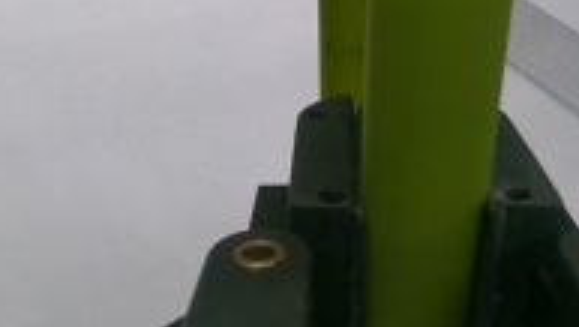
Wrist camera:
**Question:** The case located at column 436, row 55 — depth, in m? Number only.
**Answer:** 0.057

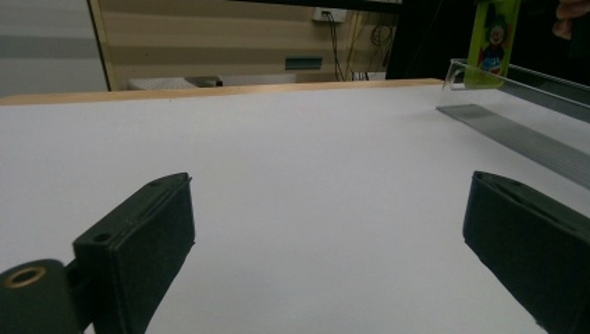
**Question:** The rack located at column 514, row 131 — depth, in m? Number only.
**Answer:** 0.374

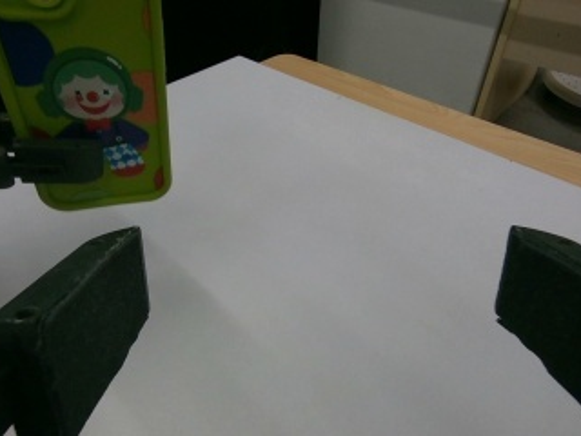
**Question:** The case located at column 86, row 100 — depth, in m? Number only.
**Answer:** 0.200

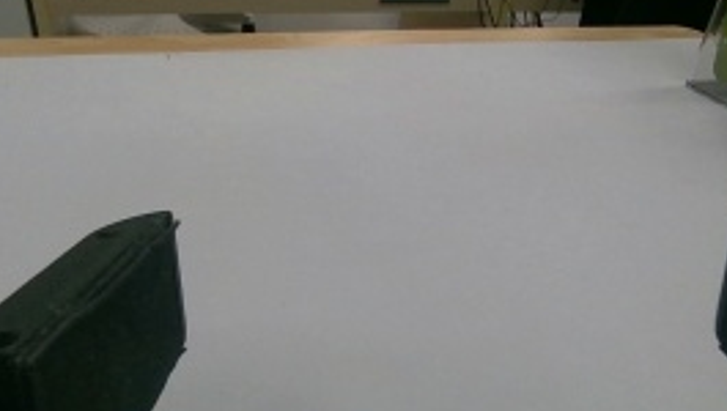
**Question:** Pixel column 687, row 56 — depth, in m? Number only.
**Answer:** 0.518

